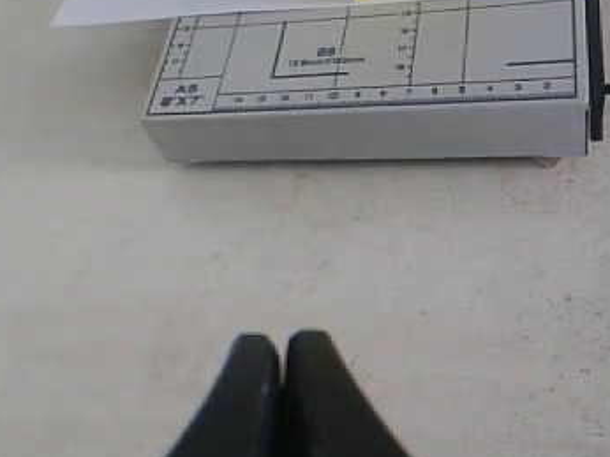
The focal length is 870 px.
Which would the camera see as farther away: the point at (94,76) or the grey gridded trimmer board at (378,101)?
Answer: The point at (94,76) is more distant.
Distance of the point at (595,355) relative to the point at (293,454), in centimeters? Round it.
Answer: It's about 22 cm.
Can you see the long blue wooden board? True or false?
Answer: false
